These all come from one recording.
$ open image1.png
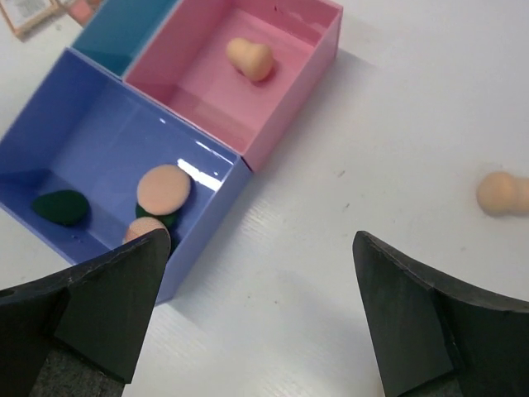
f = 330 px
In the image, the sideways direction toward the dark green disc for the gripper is left.
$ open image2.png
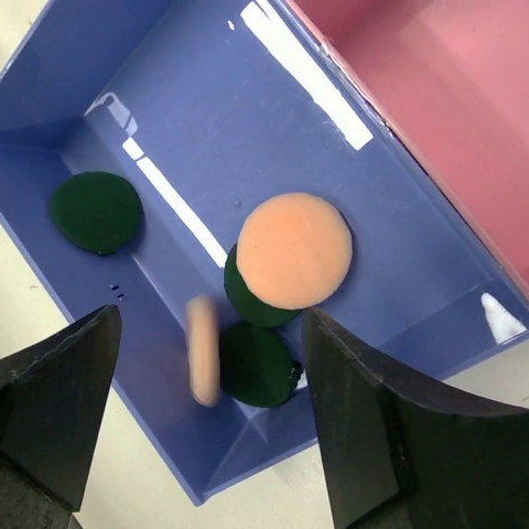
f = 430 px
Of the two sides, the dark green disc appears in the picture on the left.
